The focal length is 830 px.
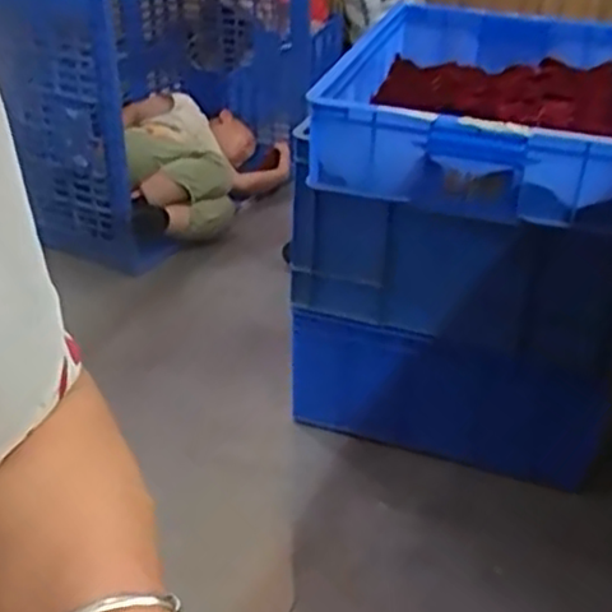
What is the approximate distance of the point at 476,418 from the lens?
131.6 cm

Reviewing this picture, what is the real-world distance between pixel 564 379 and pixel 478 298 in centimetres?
17.1

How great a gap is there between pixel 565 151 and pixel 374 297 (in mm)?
456

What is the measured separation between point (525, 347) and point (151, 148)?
1.274m

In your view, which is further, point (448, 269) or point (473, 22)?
point (473, 22)

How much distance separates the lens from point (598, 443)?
1.204 m

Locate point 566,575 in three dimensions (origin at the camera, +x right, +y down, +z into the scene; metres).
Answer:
(0.372, 0.385, 1.159)

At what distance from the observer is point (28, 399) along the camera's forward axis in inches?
11.94

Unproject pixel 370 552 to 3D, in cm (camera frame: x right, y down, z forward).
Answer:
(10.0, 38.3, 127.5)

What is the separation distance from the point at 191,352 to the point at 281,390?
0.891 ft

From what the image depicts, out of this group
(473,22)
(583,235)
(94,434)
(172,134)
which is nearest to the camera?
(94,434)

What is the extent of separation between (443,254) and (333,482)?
1.441 ft

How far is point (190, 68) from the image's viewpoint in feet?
9.189

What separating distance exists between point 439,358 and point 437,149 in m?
0.436

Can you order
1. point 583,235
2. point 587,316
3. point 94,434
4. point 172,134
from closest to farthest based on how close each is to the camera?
point 94,434 → point 583,235 → point 587,316 → point 172,134

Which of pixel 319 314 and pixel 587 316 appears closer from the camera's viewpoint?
pixel 587 316

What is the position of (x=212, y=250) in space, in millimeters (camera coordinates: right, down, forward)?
(-234, -138, 2089)

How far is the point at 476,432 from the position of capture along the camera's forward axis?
1.325 m

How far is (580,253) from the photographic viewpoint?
103.3cm

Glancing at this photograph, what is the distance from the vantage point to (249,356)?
1.658 meters

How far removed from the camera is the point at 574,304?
1.115 meters

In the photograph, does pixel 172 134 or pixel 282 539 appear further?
pixel 172 134

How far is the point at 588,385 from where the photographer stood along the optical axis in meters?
1.178
